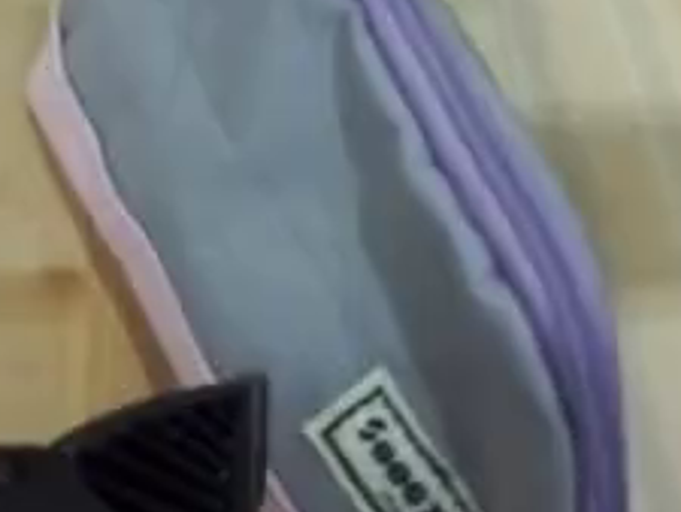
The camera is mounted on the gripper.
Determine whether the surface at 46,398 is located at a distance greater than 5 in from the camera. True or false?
true
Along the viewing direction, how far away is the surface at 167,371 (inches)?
10.5 in
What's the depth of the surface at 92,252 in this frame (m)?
0.286 m
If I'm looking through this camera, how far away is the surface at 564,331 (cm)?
19.1 cm
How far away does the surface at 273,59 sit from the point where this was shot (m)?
0.240 m
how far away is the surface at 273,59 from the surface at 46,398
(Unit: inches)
3.8 in
